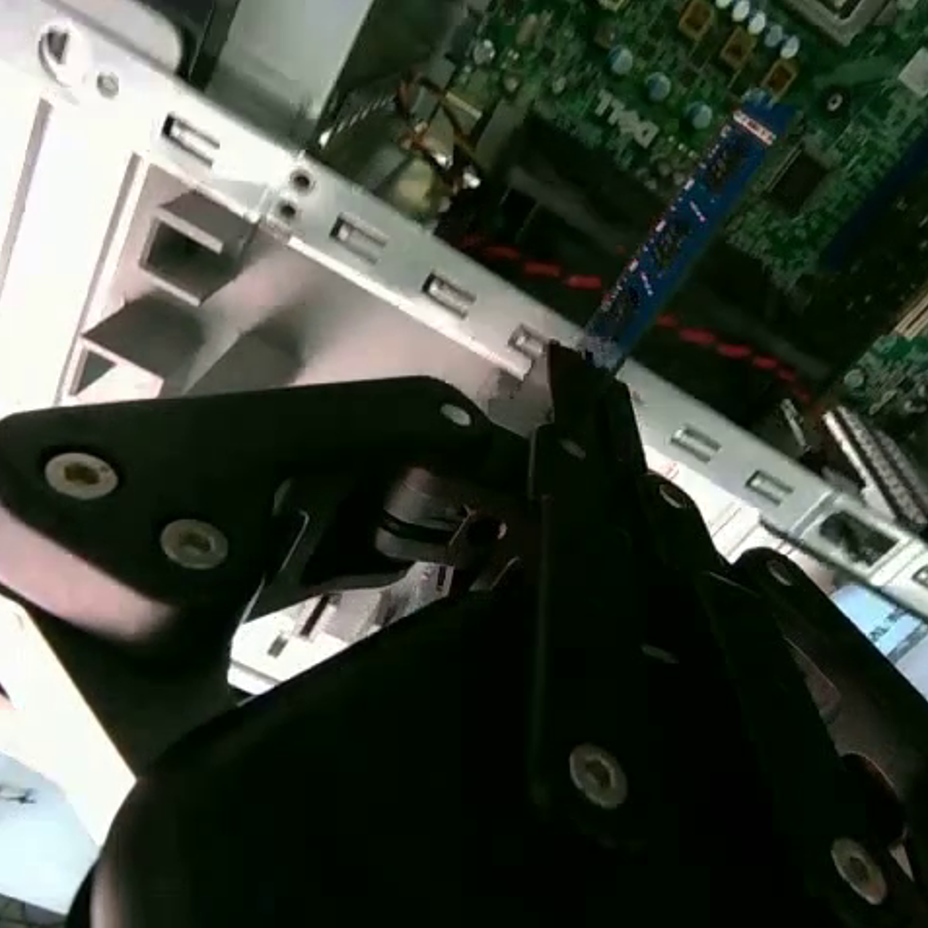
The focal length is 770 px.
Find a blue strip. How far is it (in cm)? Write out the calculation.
Position in the image: (693, 218)
Opposite edges: (594, 361), (774, 105)
Size in pixels = sqrt((774 - 594)^2 + (361 - 105)^2) = 313 px
True size: about 5.8 cm
Distance from the camera = focal length * true size / size in pixels = 770 * 5.8 / 313 = 14.3 cm
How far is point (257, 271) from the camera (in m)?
0.337
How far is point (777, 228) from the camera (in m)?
0.307
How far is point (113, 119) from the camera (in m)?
0.152
